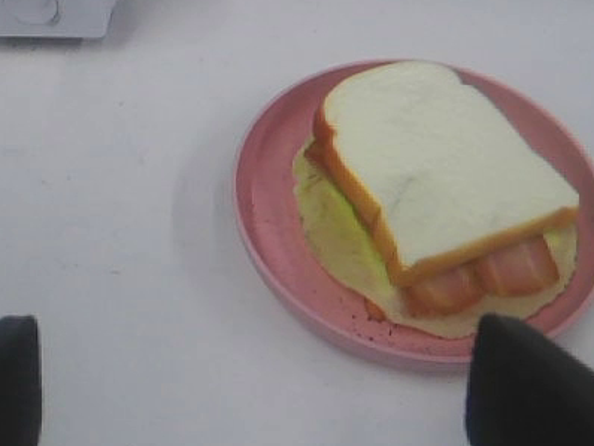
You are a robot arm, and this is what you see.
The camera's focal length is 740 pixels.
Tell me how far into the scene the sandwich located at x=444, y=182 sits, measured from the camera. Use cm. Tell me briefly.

Estimated at 39.5 cm.

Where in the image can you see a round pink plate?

x=269, y=212

